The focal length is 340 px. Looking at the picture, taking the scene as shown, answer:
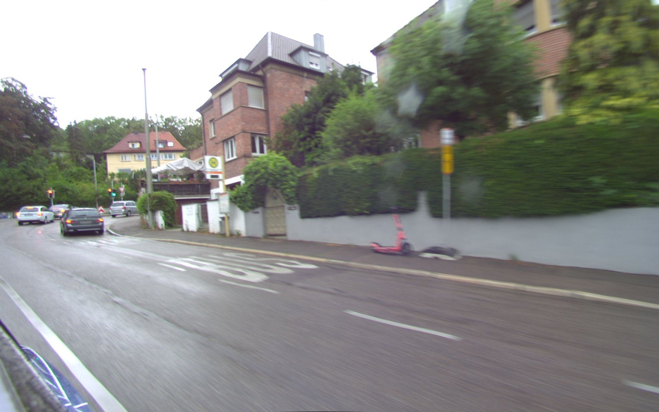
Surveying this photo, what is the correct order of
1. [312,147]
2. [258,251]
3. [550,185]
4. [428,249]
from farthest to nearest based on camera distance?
[312,147]
[258,251]
[428,249]
[550,185]

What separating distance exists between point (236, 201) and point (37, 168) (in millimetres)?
67728

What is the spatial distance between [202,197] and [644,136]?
25.9 m

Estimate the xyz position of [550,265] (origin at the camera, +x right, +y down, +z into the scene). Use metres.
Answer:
(4.67, 1.21, 7.07)

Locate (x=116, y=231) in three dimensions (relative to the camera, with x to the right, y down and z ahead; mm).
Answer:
(-12547, 1555, 20681)

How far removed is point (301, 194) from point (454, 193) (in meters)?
5.23

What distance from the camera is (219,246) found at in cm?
1187

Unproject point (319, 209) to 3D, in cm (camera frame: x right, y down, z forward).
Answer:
(-17, 15, 1116)

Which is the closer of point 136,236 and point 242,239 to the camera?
point 242,239

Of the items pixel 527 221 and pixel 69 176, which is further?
pixel 69 176

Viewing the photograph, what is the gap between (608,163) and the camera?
641 cm

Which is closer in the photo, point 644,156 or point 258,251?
point 644,156

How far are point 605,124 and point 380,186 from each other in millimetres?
4994

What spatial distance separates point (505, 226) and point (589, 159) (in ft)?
6.61

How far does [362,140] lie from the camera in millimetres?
11779

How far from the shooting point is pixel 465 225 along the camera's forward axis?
8248mm

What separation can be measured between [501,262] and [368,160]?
439cm

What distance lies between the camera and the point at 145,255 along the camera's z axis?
34.8ft

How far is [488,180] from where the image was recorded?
305 inches

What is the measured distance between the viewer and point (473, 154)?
7.95m

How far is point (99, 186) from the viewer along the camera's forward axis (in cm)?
6085

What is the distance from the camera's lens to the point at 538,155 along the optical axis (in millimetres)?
7111

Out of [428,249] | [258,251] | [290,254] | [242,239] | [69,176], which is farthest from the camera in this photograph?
[69,176]
